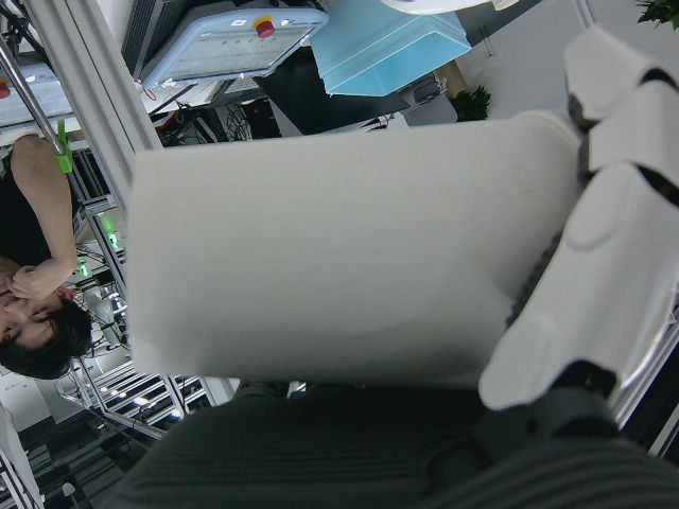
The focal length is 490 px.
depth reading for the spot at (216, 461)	0.081 metres
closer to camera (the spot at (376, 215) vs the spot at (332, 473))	The spot at (332, 473)
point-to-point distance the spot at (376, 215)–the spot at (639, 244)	0.050 metres
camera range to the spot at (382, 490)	0.075 metres
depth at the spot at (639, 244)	0.074 metres
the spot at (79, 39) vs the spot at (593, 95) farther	The spot at (79, 39)
